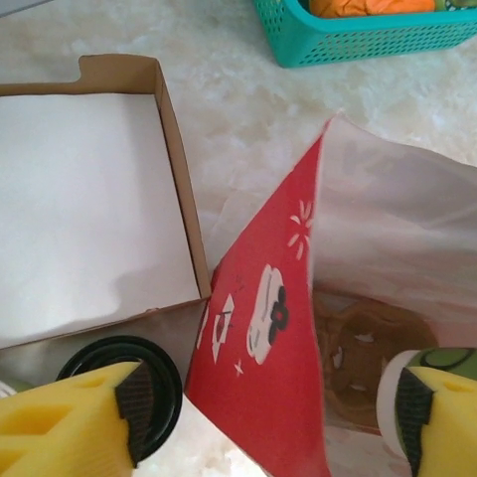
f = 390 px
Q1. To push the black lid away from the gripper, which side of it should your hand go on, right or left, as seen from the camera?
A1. right

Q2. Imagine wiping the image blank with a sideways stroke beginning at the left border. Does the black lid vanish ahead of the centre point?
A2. yes

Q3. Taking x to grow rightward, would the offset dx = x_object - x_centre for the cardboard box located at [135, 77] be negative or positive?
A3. negative

